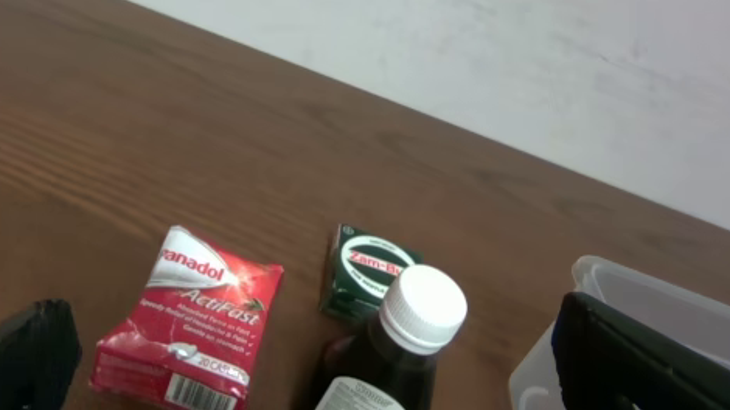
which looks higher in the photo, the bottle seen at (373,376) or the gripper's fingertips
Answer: the gripper's fingertips
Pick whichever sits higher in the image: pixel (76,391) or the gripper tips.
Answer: the gripper tips
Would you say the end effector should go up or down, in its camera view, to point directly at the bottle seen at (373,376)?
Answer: down
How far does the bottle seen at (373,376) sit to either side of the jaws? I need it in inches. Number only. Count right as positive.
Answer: 1.2
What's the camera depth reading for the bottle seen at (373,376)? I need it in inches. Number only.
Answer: 8.1
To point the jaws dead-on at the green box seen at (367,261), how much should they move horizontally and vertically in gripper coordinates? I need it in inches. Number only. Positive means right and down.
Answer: 1.7, 5.7
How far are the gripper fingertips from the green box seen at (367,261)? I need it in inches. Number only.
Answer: 9.7
